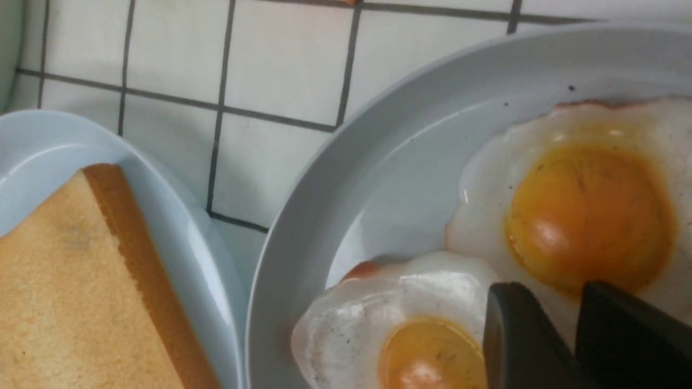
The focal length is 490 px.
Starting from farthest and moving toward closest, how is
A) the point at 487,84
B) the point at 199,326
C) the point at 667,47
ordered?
the point at 199,326 > the point at 487,84 > the point at 667,47

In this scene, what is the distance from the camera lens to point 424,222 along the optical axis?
14.7 centimetres

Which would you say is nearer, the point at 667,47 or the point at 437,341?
the point at 667,47

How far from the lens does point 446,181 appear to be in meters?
0.14

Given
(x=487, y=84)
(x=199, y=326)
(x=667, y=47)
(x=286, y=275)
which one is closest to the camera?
(x=667, y=47)

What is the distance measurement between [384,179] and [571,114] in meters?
0.06

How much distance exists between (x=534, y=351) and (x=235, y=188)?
0.407ft

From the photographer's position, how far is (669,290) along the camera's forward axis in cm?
11.9

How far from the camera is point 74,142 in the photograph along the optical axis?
0.20 metres

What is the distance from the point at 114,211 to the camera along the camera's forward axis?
0.18m

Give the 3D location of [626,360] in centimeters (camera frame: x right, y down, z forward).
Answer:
(4.8, 2.8, 8.8)

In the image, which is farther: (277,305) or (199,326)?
(199,326)

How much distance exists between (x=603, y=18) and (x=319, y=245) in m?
0.10

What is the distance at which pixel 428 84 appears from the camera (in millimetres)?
133

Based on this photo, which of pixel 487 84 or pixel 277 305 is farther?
pixel 277 305

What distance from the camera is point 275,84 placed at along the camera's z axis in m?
0.17

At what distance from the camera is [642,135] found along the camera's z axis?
0.12 m

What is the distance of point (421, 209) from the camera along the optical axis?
14.7 centimetres

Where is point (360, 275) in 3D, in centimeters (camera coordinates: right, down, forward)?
(0.1, 2.2, 14.8)

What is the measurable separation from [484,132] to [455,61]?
22 millimetres

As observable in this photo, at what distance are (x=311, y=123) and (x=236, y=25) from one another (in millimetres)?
46

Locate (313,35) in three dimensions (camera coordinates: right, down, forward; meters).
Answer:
(-0.014, -0.055, 0.162)

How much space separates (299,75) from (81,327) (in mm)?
128
